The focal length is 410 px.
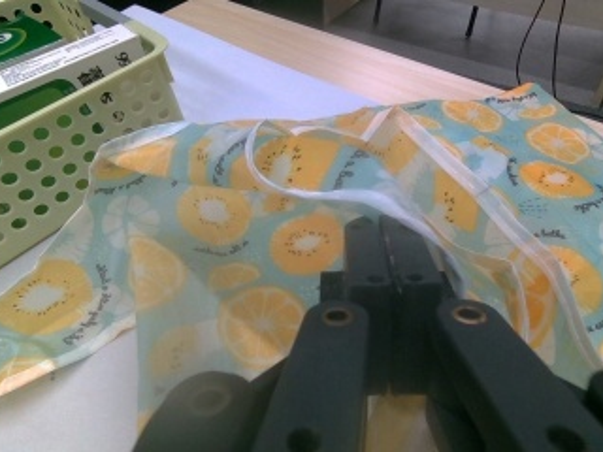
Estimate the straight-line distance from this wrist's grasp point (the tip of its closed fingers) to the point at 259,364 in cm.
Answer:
12.1

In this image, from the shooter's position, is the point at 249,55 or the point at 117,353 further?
the point at 249,55

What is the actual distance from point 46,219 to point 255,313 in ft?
0.560

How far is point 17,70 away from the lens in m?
0.263

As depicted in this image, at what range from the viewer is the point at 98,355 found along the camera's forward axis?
0.763 feet

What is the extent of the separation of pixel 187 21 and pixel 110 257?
40.7 centimetres

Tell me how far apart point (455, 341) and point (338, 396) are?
0.022 metres

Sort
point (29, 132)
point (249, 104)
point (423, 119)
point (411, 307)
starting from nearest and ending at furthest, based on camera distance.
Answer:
1. point (411, 307)
2. point (29, 132)
3. point (423, 119)
4. point (249, 104)

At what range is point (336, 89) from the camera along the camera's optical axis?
36.8 cm

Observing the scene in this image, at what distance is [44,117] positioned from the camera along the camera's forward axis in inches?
10.08

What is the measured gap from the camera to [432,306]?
78 mm

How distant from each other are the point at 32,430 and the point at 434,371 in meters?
0.221

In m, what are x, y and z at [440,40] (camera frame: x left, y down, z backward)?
(-0.567, -0.759, -1.619)

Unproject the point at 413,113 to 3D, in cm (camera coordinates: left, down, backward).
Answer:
(-8.8, -8.7, -31.1)

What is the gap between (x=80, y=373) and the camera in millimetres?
228

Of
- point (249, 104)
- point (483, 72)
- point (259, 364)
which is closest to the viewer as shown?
point (259, 364)

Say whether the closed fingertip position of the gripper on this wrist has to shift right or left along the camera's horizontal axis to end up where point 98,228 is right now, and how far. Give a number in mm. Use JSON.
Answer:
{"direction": "left", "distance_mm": 127}

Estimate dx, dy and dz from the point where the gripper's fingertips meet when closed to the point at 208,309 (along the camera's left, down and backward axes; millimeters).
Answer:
(69, 37, -114)

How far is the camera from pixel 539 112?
12.64 inches

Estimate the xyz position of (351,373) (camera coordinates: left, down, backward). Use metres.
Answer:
(-0.007, 0.021, -0.058)

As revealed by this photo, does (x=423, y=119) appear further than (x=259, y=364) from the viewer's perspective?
Yes

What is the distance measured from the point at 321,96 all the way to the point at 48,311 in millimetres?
258

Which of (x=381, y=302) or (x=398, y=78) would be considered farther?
(x=398, y=78)

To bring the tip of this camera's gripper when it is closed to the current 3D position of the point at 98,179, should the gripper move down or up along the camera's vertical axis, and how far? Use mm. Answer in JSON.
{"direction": "up", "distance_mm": 32}

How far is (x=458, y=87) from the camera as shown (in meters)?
0.373

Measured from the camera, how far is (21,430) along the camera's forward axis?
0.214 meters

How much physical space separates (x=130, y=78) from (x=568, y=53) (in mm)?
1687
